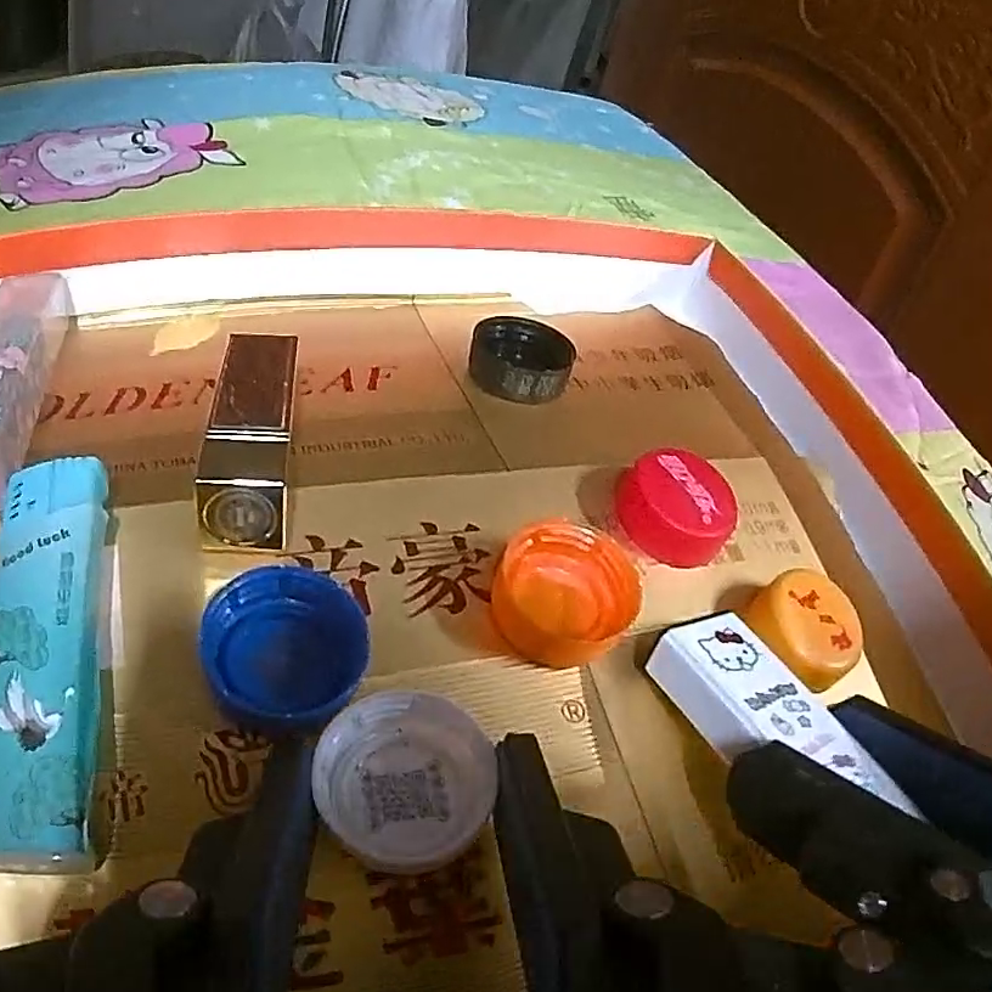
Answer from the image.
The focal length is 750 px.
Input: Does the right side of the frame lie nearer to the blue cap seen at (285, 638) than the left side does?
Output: No.
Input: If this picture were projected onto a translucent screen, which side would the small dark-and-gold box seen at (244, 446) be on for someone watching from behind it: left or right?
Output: Right.
